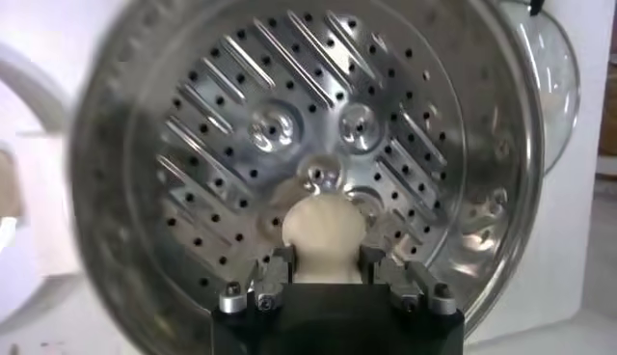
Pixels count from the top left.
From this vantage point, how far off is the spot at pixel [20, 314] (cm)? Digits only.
34.6

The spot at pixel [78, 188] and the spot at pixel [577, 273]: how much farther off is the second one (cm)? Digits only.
40.0

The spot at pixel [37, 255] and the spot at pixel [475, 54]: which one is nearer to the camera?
spot at pixel [37, 255]

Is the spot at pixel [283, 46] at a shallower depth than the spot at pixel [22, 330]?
Yes.

